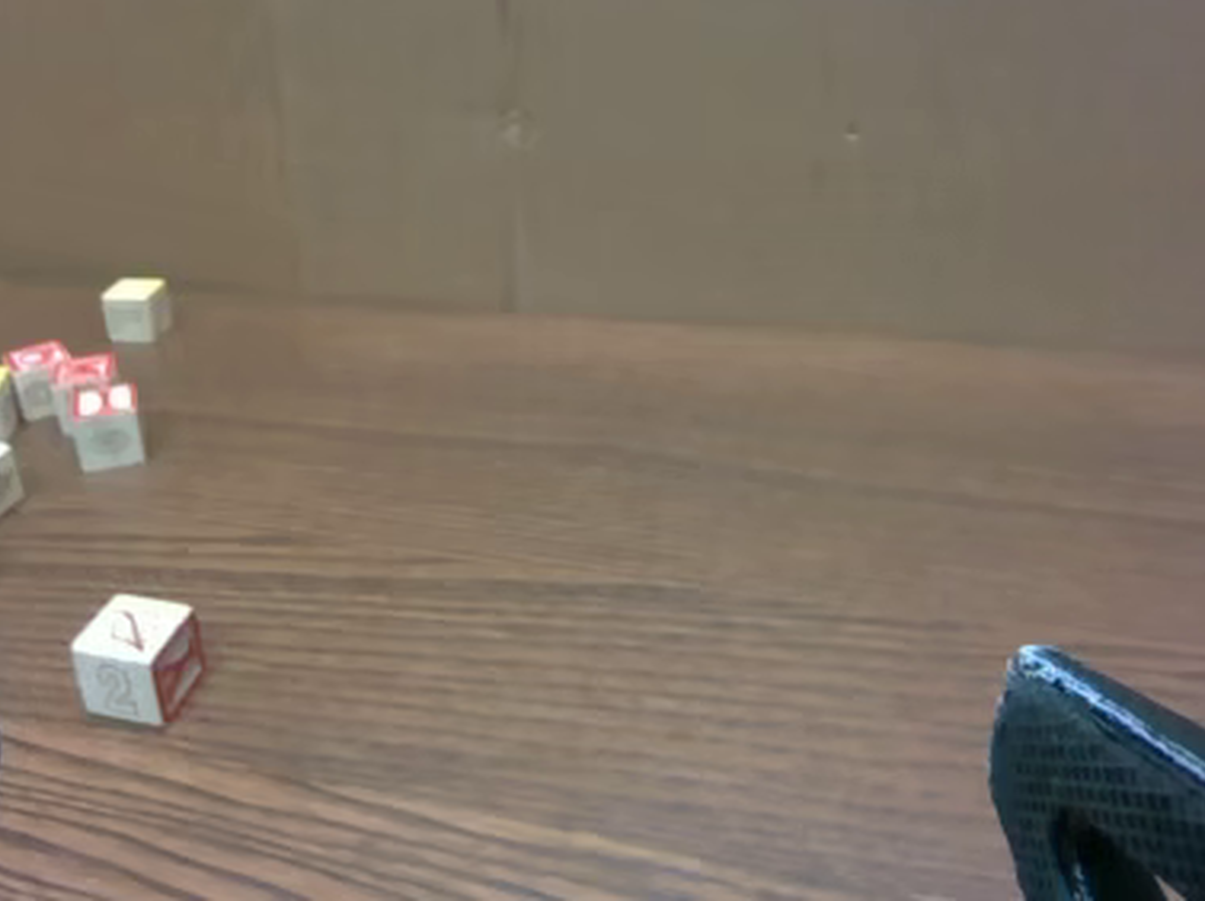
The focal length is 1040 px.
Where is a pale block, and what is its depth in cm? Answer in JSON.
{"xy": [135, 650], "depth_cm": 34.1}
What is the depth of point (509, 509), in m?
0.457
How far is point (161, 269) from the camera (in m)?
0.728
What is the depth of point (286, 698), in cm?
35.9
